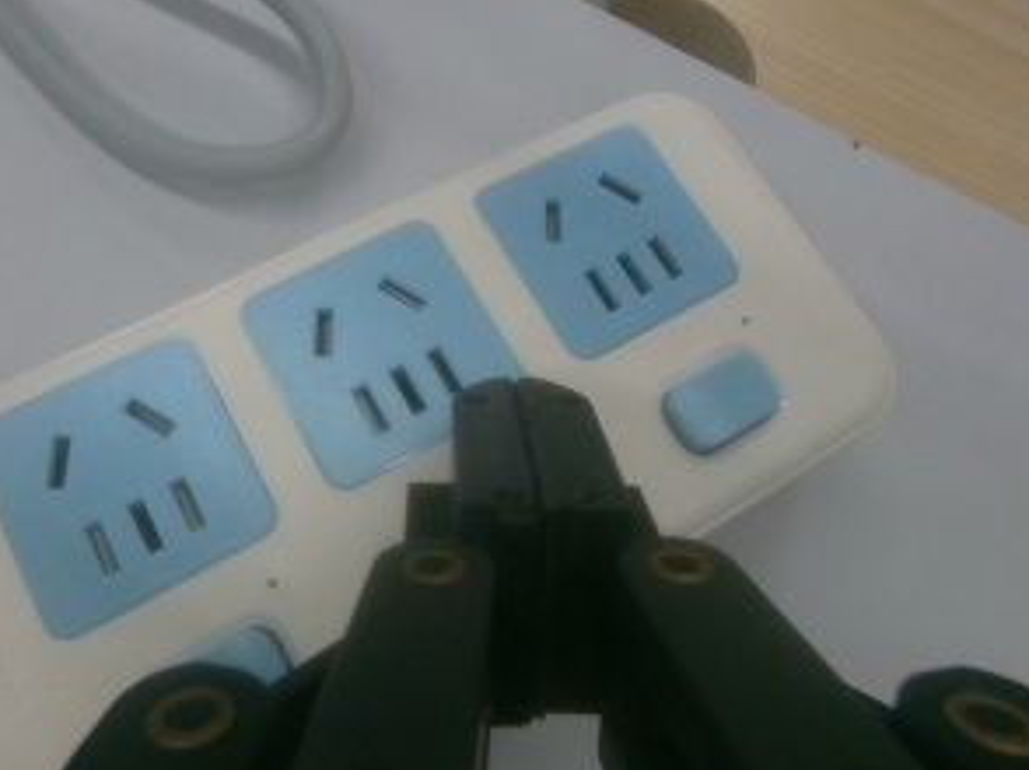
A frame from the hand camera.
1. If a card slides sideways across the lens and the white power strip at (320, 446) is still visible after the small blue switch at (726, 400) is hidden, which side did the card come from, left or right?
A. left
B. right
B.
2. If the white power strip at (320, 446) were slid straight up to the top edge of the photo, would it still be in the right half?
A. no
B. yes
A.
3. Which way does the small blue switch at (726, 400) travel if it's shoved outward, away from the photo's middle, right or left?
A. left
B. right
B.
